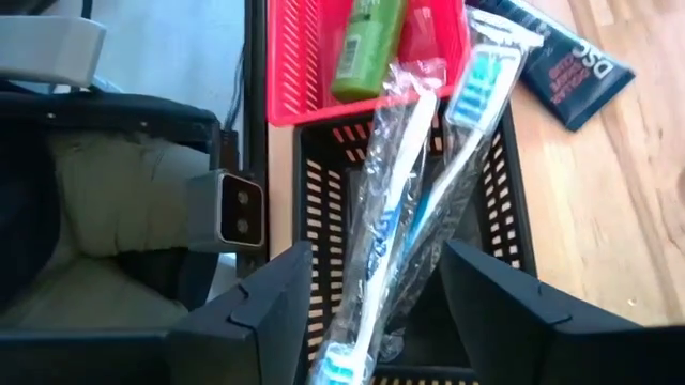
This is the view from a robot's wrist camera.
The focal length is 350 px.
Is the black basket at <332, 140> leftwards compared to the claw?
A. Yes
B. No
A. Yes
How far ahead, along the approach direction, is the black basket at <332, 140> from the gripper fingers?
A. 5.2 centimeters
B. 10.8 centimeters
B. 10.8 centimeters
